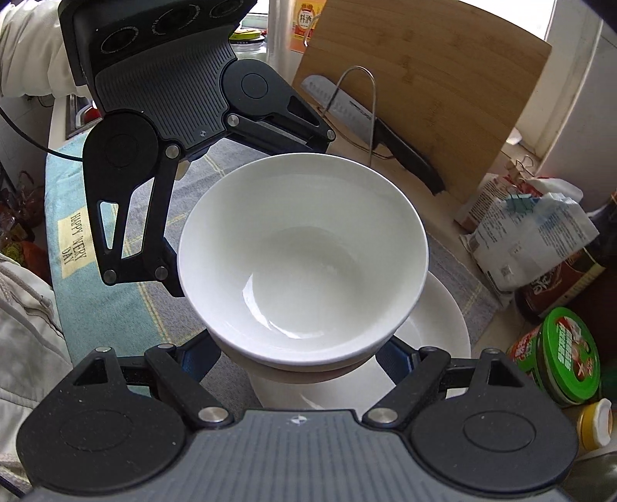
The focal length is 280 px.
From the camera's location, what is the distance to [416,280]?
0.104 metres

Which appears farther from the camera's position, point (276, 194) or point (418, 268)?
point (276, 194)

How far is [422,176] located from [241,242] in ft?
0.879

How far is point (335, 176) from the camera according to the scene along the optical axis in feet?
0.463

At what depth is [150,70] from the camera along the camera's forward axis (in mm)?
107

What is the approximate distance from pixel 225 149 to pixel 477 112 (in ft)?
1.189

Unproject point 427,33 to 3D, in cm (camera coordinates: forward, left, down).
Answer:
(25.2, -16.8, -30.0)

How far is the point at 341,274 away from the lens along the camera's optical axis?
14.8 centimetres

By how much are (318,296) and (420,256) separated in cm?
5.5

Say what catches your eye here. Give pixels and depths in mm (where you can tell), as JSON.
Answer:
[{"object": "plates", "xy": [444, 328], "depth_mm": 218}, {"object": "bamboo cutting board", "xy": [432, 97], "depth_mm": 288}, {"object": "teal towel", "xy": [77, 247], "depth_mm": 285}, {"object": "cleaver", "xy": [366, 128], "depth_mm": 361}, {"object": "wire rack", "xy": [374, 96]}]

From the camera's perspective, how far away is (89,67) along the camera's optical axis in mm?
83

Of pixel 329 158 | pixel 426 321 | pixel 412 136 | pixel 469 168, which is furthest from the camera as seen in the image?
pixel 412 136

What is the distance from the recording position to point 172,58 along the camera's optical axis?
0.363 ft

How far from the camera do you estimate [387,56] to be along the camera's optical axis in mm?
306

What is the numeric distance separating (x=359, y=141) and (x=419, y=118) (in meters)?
0.129

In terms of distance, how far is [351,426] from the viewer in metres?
0.052

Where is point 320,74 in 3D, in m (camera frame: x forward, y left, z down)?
(0.390, -0.036, -0.307)

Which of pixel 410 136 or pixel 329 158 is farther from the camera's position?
pixel 410 136
